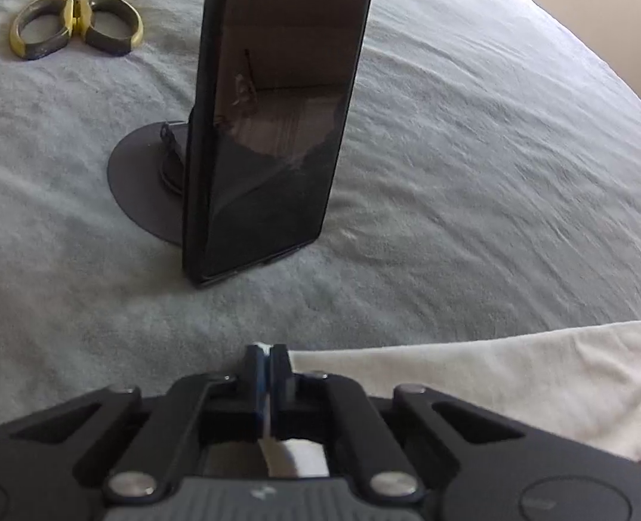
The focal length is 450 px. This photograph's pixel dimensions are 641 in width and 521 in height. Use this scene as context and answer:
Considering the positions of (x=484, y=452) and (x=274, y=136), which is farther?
(x=274, y=136)

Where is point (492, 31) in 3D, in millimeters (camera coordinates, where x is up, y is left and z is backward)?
(366, -292, -621)

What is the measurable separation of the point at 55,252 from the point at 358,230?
0.149 metres

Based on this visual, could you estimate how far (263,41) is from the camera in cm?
14.2

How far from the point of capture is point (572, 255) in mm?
323

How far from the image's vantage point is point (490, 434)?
0.264 ft

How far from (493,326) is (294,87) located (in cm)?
16.5

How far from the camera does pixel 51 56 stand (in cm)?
22.6

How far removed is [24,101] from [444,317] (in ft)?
0.839

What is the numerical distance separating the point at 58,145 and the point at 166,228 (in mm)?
75

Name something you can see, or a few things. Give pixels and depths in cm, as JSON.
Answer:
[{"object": "wrinkled grey bedsheet", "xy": [476, 138], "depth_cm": 35.5}, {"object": "glossy black phone", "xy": [285, 79], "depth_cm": 15.8}]

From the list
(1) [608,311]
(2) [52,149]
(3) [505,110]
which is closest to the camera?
(2) [52,149]

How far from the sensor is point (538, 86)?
0.536 m

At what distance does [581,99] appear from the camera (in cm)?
63.0

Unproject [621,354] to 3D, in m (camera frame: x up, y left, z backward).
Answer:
(-0.070, -0.227, -0.273)

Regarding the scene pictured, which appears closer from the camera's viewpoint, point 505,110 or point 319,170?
point 319,170

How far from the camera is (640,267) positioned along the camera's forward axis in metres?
0.381

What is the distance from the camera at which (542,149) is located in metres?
0.409
